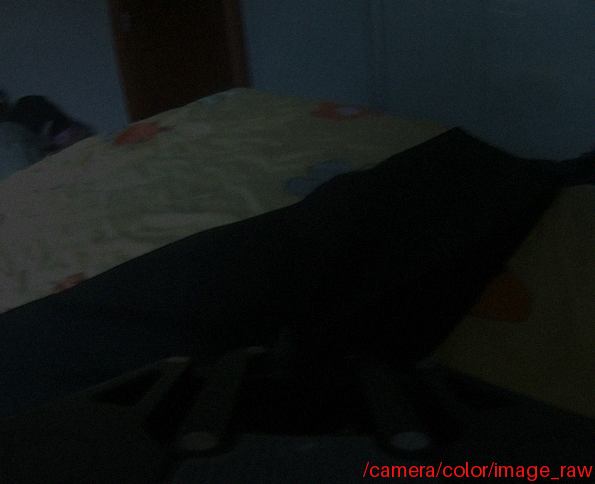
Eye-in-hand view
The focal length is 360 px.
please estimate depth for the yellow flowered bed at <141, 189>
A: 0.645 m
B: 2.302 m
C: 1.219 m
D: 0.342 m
D: 0.342 m

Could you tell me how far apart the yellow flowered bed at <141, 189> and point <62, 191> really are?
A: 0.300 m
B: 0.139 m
B: 0.139 m

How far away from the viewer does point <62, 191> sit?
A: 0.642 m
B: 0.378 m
B: 0.378 m

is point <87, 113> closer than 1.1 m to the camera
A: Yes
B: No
B: No

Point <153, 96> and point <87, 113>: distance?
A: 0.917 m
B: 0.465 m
B: 0.465 m

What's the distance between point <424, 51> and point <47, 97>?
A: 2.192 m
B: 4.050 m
A: 2.192 m

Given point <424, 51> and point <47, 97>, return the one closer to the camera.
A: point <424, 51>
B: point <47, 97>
A: point <424, 51>

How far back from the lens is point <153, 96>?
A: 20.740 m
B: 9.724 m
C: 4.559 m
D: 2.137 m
D: 2.137 m

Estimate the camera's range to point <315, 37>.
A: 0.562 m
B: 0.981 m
B: 0.981 m

